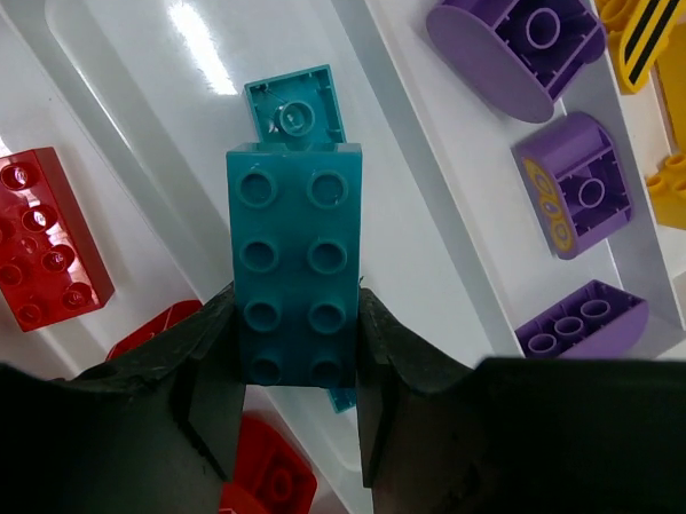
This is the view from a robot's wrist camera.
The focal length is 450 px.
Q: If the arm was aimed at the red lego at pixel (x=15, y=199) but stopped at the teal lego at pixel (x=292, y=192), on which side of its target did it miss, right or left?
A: right
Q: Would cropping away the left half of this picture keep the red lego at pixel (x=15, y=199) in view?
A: no
